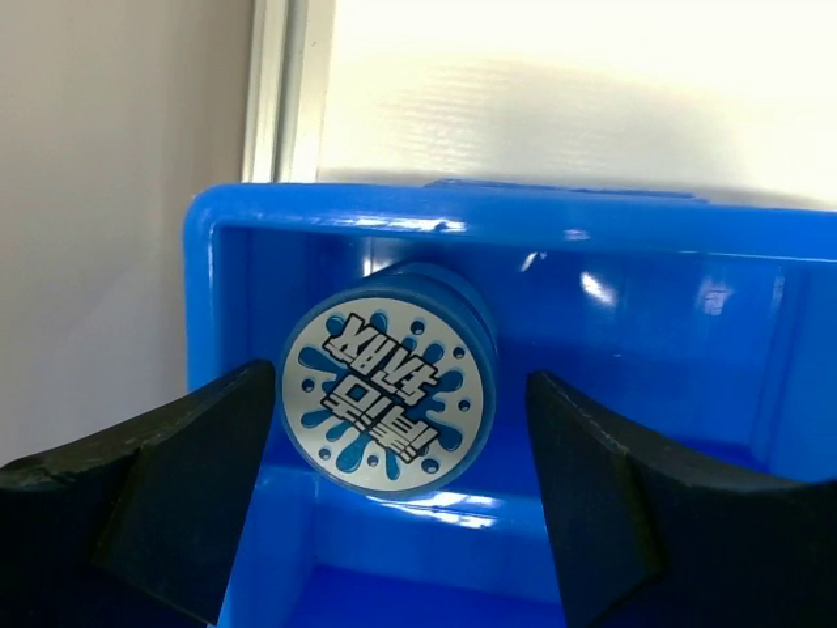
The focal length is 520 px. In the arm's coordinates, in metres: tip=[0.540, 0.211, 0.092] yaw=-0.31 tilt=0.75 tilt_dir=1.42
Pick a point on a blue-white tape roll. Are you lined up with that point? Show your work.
Blue-white tape roll: pixel (389, 380)
Where the gripper would land if it went straight down: (397, 376)
Gap right in the image ≈ -0.001 m
Gap up in the image ≈ 0.001 m
Image right, in the arm's axes = (cos(yaw), sin(yaw)) = (cos(-0.31), sin(-0.31)) = (0.952, -0.305)
Image up, in the arm's axes = (-sin(yaw), cos(yaw)) = (0.305, 0.952)
Move = gap right * image right + gap up * image up = -0.001 * (0.952, -0.305) + 0.001 * (0.305, 0.952) = (-0.001, 0.001) m
New position = tip + move = (0.540, 0.211) + (-0.001, 0.001) = (0.539, 0.212) m
Distance to move = sqrt((-0.001)^2 + 0.001^2) = 0.001 m
Lined up (within 0.02 m)? 0.001 < 0.02, so yes
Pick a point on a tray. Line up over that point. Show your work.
Tray: pixel (523, 217)
Where the gripper would land if it went straight down: (397, 376)
Gap right in the image ≈ 0.034 m
Gap up in the image ≈ 0.045 m
Image right, in the arm's axes = (cos(yaw), sin(yaw)) = (cos(-0.31), sin(-0.31)) = (0.952, -0.305)
Image up, in the arm's axes = (-sin(yaw), cos(yaw)) = (0.305, 0.952)
Move = gap right * image right + gap up * image up = 0.034 * (0.952, -0.305) + 0.045 * (0.305, 0.952) = (0.046, 0.032) m
New position = tip + move = (0.540, 0.211) + (0.046, 0.032) = (0.586, 0.243) m
Distance to move = sqrt(0.046^2 + 0.032^2) = 0.056 m
Lined up to begin with (within 0.02 m)? 0.056 >= 0.02, so no
